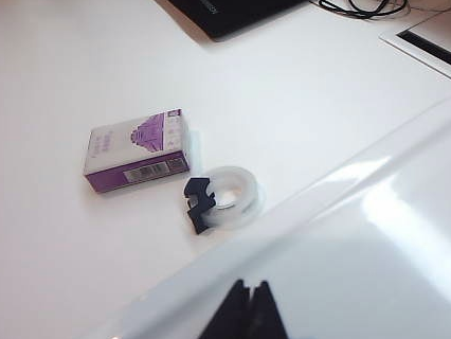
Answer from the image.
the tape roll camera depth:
34.0 centimetres
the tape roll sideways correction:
left by 4.0 centimetres
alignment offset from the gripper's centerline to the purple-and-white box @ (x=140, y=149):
left by 11.6 centimetres, down by 13.3 centimetres
